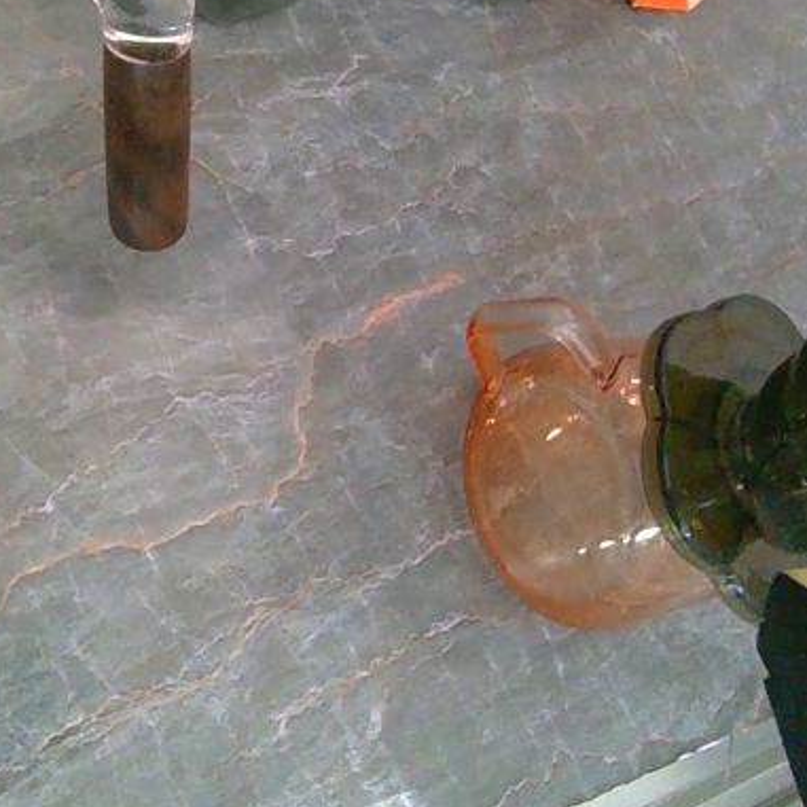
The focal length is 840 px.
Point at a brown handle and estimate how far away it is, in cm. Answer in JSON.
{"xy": [147, 94], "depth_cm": 19.3}
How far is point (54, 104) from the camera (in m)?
0.27
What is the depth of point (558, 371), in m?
0.26
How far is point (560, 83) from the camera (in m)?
0.40
